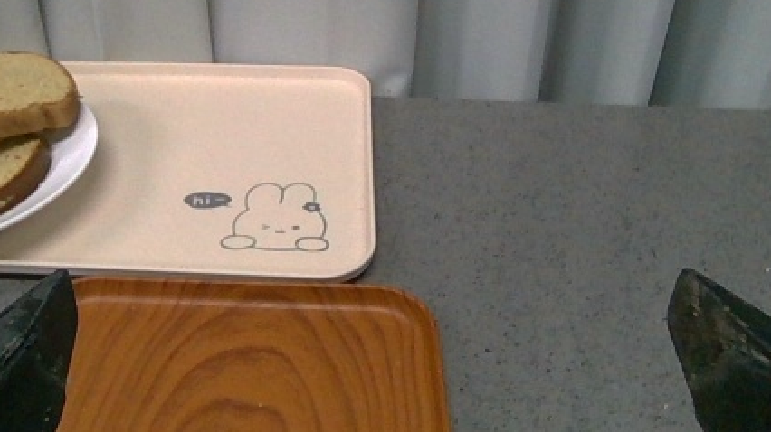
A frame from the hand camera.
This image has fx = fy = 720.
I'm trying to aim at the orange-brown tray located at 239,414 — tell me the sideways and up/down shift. left 3.8 cm / down 23.1 cm
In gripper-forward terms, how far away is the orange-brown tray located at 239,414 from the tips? about 15.9 cm
